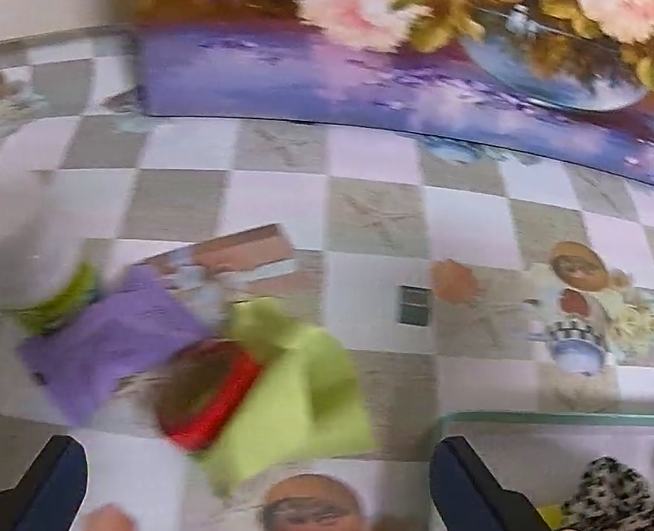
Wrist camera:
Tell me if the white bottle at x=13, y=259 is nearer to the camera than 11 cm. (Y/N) N
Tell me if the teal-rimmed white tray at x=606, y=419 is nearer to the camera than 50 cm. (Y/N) Y
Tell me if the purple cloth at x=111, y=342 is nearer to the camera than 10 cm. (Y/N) N
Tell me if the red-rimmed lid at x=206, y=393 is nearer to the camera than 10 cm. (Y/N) N
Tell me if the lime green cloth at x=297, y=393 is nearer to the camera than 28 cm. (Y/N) Y
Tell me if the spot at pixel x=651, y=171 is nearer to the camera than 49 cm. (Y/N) Y
